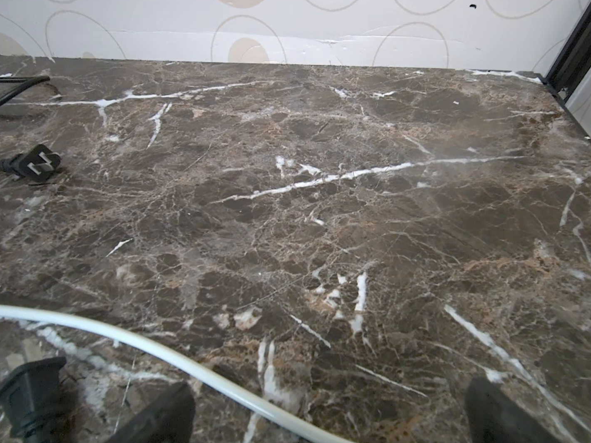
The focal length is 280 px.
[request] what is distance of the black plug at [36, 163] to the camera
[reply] 22.8 cm, roughly.
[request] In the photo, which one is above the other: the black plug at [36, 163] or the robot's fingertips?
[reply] In the photo, the black plug at [36, 163] is above the robot's fingertips.
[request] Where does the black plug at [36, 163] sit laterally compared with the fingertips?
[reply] Something like 24.0 cm to the left.
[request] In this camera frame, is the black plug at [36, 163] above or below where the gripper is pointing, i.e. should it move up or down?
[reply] Up.
